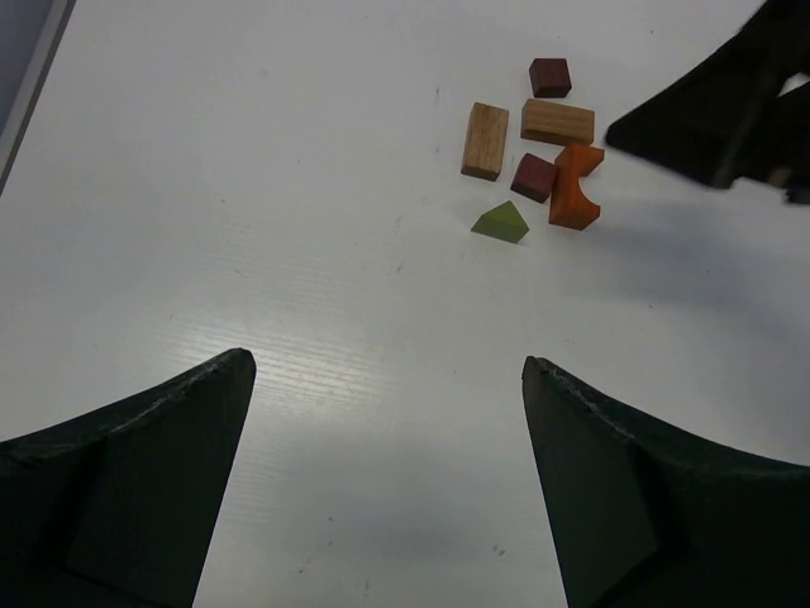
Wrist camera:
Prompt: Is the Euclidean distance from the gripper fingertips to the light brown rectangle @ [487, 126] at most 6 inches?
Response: No

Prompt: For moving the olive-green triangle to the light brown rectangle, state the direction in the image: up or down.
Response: Up

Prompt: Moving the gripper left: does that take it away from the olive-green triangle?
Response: Yes

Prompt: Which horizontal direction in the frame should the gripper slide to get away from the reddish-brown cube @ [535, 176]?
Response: Left

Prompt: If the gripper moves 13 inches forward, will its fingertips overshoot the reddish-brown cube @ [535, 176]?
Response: Yes

